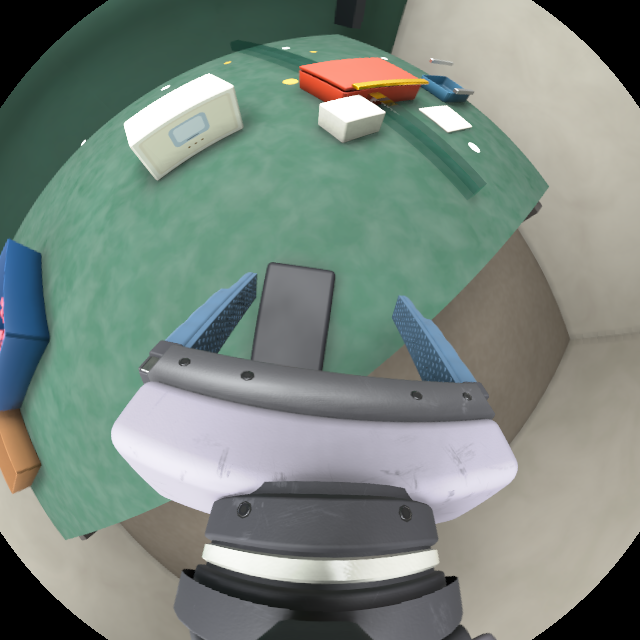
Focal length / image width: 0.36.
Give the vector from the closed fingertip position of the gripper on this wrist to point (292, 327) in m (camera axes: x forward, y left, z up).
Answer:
(0.041, 0.036, -0.030)

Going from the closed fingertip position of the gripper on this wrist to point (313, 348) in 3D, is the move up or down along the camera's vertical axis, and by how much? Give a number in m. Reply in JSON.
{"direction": "down", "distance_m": 0.053}

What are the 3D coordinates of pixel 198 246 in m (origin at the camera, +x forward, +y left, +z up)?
(0.268, 0.162, 0.098)

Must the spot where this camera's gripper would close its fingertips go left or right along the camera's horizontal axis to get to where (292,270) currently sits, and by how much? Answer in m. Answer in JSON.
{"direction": "left", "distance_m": 0.037}

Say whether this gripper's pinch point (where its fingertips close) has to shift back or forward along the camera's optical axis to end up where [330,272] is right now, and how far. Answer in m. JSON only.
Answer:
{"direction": "forward", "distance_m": 0.052}

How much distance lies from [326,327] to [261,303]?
7.7cm

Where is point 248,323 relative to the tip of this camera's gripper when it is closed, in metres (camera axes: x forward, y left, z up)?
(0.053, 0.089, -0.026)

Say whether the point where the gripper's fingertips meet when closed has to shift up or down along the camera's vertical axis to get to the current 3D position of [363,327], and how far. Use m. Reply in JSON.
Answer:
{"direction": "down", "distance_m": 0.031}

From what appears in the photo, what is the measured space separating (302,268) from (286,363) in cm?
10.7

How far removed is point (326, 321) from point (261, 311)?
7.2cm

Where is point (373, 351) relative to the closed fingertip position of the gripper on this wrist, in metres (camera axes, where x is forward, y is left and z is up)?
(0.057, -0.056, -0.059)

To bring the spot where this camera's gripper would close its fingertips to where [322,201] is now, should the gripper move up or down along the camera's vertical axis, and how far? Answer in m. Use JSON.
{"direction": "up", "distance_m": 0.138}

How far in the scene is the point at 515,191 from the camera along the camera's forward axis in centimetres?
32.4

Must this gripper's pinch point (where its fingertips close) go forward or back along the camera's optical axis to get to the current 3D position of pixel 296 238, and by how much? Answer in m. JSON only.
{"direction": "forward", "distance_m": 0.069}

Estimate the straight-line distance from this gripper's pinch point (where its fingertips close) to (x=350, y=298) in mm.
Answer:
70

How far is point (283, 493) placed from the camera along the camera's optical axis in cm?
3.8

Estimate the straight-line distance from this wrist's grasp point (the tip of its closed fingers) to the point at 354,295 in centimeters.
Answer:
7.3

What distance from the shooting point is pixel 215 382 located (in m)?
0.066

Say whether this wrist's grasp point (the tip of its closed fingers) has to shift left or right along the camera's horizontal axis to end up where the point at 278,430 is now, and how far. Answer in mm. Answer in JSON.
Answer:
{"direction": "left", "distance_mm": 17}

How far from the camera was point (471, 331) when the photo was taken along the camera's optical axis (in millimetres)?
1050
